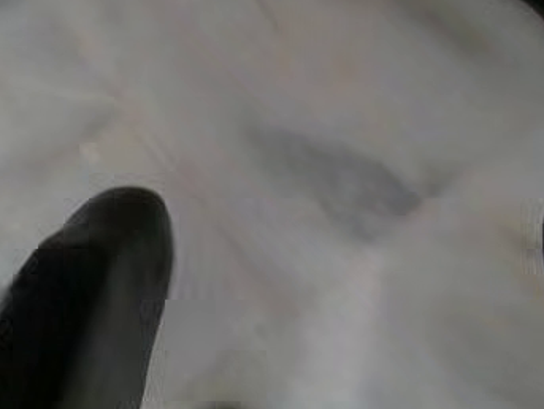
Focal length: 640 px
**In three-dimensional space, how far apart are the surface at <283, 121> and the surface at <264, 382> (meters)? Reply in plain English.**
Going straight from the surface at <283, 121> to the surface at <264, 382> covers 0.266 meters.

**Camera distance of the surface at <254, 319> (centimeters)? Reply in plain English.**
Measured from the camera, the surface at <254, 319> is 65.3 centimeters away.

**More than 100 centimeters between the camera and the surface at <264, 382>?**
No.

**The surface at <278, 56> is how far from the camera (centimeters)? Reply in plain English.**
The camera sees the surface at <278, 56> at a depth of 68.2 centimeters.

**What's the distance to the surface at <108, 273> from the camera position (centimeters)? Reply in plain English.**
The z-distance from the camera to the surface at <108, 273> is 7.0 centimeters.

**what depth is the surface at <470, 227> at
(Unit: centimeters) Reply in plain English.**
The surface at <470, 227> has a depth from the camera of 66.3 centimeters.

